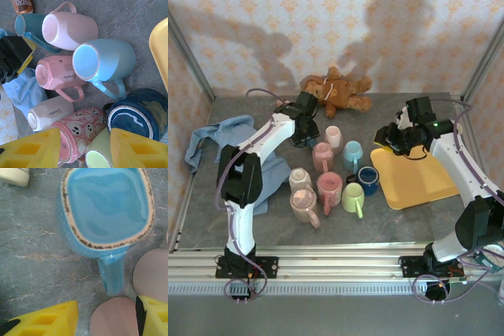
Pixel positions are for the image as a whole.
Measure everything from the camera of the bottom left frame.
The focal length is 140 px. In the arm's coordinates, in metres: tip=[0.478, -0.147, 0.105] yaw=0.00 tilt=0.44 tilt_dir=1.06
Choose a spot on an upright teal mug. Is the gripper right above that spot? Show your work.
Upright teal mug: pixel (108, 203)
Where the gripper would land: (91, 274)
Gap right in the picture: about -0.001 m
Gap up in the picture: about 0.062 m
Picture right, in the arm's axes = (cos(yaw), sin(yaw)) = (cos(0.00), sin(0.00)) = (1.000, 0.000)
Picture up, in the arm's axes = (-sin(yaw), cos(yaw)) = (0.000, 1.000)
Move = gap right * picture right + gap up * picture up = -0.001 * (1.000, 0.000) + 0.062 * (0.000, 1.000) = (-0.001, 0.062) m
New position = tip + move = (0.478, -0.147) + (-0.001, 0.062) = (0.477, -0.085) m
Distance to move = sqrt((-0.001)^2 + 0.062^2) = 0.062 m
Lined up (within 0.02 m)? 0.062 >= 0.02, so no
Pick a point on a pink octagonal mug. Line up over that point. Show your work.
Pink octagonal mug: pixel (113, 318)
Where the gripper would land: (91, 274)
Gap right in the picture: about 0.019 m
Gap up in the picture: about -0.041 m
Picture right, in the arm's axes = (cos(yaw), sin(yaw)) = (cos(0.00), sin(0.00)) = (1.000, 0.000)
Picture up, in the arm's axes = (-sin(yaw), cos(yaw)) = (0.000, 1.000)
Move = gap right * picture right + gap up * picture up = 0.019 * (1.000, 0.000) + (-0.041) * (0.000, 1.000) = (0.019, -0.041) m
New position = tip + move = (0.478, -0.147) + (0.019, -0.041) = (0.497, -0.188) m
Distance to move = sqrt(0.019^2 + (-0.041)^2) = 0.045 m
Lined up before moving (within 0.02 m)? 0.045 >= 0.02, so no
